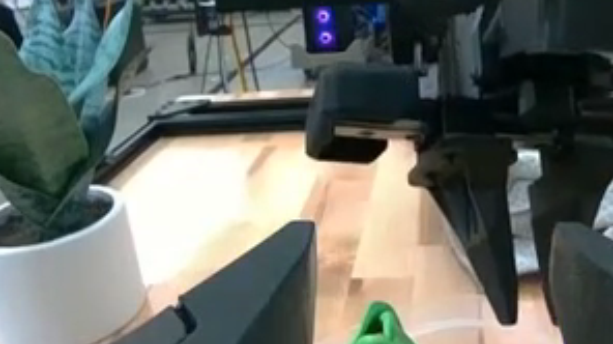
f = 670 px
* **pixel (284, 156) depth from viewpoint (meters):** 0.773
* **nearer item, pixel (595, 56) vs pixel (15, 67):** pixel (595, 56)
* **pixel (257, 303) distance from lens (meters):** 0.077
